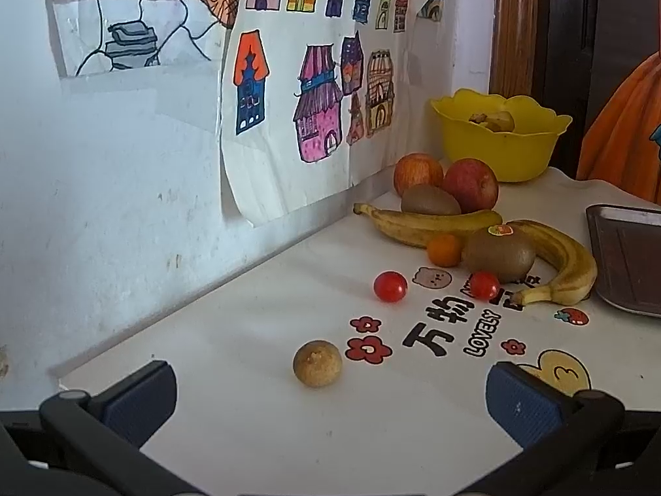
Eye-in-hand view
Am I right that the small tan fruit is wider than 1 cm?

yes

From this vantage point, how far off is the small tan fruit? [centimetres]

27.9 cm

